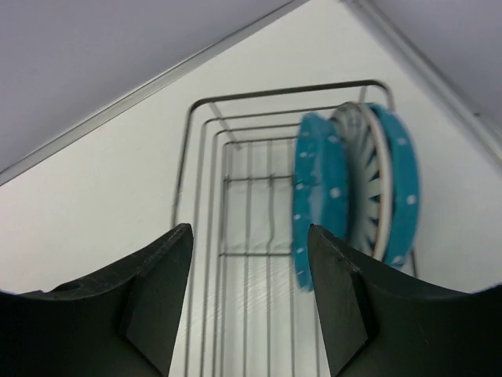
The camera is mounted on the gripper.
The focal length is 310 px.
Which side edge of the image, left or right, would the plate @ (359,129) reach first if pushed sideways along the shortest route out? Right
If the camera panned right, would the plate @ (359,129)'s distance from the centre of the view grow? No
